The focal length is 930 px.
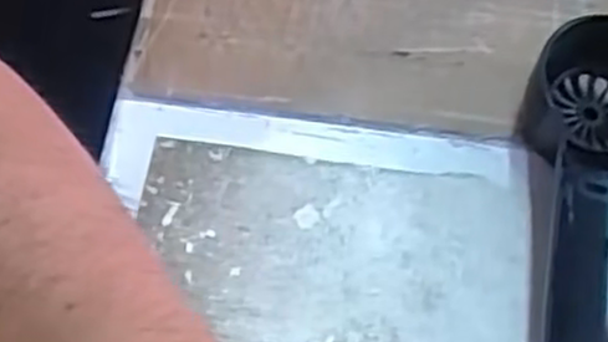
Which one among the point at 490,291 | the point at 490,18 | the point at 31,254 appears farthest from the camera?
the point at 490,18

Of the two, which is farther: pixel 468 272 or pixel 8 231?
pixel 468 272

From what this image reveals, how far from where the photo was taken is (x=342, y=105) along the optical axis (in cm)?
38.6

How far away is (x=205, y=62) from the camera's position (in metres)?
0.396

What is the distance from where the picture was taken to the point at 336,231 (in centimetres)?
35.3

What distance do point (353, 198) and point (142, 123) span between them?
90 millimetres

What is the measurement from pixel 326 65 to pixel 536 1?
0.108 m

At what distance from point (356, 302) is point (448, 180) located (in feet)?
0.230

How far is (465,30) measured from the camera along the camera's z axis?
1.373 ft

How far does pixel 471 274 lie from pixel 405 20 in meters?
0.129

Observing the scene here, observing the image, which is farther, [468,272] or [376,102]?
[376,102]

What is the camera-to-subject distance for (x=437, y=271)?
1.134 feet

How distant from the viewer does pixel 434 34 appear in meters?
0.414

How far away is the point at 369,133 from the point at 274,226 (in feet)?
0.199

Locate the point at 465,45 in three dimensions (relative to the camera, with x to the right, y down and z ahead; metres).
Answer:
(0.071, -0.055, 0.414)

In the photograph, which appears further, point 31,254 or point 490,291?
point 490,291

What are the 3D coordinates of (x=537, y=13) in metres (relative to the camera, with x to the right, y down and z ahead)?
(0.107, -0.072, 0.430)

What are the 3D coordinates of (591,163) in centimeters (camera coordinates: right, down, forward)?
(11.4, -0.3, 36.9)

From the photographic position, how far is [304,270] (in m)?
0.341

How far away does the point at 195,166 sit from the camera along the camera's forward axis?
14.26 inches

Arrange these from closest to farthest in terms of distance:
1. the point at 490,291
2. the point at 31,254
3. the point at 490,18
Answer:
the point at 31,254 → the point at 490,291 → the point at 490,18

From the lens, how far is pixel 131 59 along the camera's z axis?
39.5cm

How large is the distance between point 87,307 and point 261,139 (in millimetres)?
173
